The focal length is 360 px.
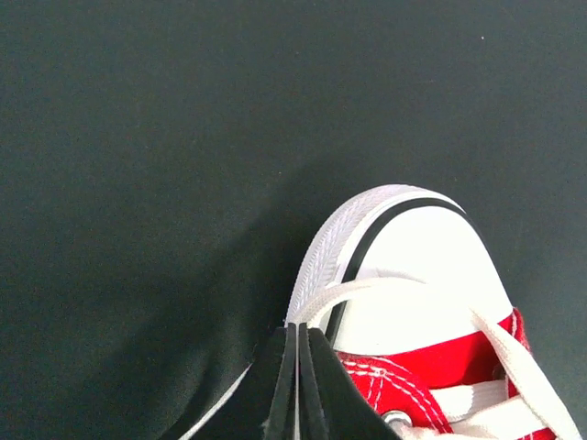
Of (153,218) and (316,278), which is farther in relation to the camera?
(153,218)

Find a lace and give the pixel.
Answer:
[367,291]

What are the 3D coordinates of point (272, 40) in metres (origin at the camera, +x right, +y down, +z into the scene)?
(-0.009, -0.081, 0.158)

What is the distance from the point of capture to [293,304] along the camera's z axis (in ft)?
0.346

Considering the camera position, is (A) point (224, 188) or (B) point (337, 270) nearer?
(B) point (337, 270)

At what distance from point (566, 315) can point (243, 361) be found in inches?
6.73

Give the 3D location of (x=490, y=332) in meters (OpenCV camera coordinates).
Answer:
(0.054, 0.030, 0.098)

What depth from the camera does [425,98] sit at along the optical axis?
0.604 ft

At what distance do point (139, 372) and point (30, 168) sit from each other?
0.074m

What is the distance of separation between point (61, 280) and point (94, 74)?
73 millimetres

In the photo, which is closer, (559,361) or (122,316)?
(122,316)

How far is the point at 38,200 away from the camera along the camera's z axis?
0.112 m

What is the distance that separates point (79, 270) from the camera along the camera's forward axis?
4.40 inches

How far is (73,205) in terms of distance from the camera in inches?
4.54

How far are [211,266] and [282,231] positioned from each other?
3.0 cm

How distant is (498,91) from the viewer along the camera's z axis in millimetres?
208

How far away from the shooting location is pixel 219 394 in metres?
0.118

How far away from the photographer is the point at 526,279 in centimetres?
18.1
